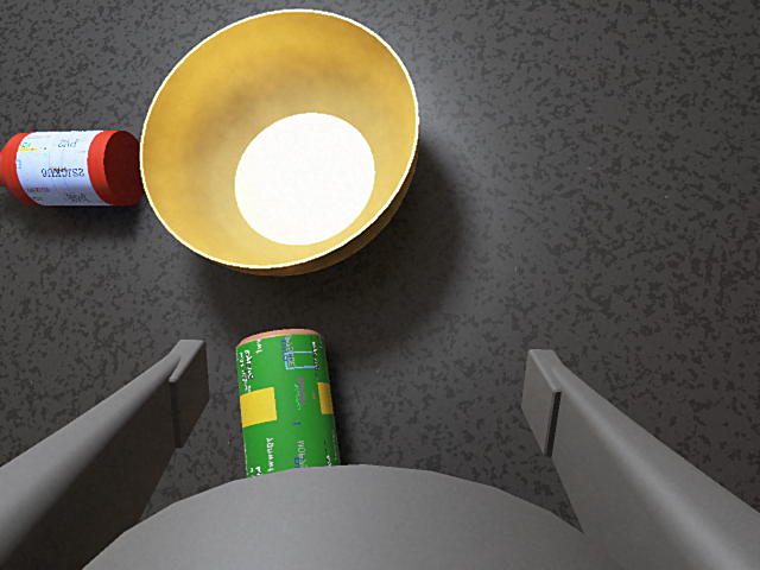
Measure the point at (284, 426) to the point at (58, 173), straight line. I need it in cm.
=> about 29.2 cm
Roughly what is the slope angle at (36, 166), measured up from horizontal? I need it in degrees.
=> about 23 degrees
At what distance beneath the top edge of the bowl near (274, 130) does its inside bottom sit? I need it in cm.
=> about 7.7 cm
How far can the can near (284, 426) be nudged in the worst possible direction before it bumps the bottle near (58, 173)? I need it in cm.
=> about 17.5 cm
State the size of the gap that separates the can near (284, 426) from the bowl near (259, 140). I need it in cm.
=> about 4.0 cm
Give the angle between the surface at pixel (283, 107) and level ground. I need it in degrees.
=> about 35 degrees
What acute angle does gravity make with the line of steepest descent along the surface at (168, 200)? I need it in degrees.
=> about 12 degrees
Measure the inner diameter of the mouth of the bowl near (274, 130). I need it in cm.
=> about 21.0 cm
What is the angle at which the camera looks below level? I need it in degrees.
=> about 72 degrees
